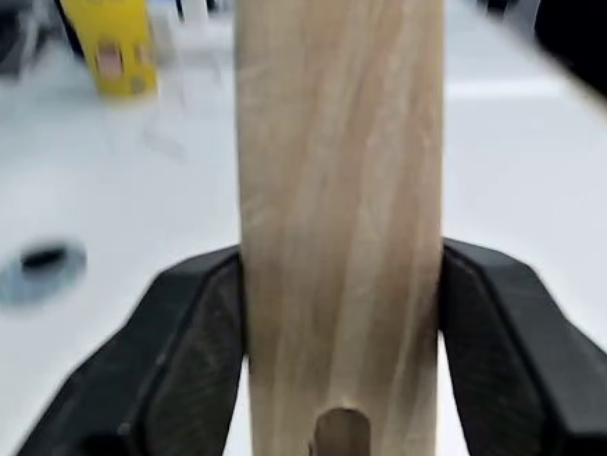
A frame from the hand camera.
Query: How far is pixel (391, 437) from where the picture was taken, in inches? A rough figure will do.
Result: 3 inches.
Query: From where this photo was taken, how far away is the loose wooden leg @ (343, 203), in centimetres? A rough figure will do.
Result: 8 centimetres.
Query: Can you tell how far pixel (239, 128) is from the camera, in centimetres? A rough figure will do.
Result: 8 centimetres.
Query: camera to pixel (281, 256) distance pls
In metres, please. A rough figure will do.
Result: 0.08 metres.
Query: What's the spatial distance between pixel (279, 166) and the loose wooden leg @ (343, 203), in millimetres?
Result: 14 millimetres.
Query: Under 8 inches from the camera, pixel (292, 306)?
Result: Yep.
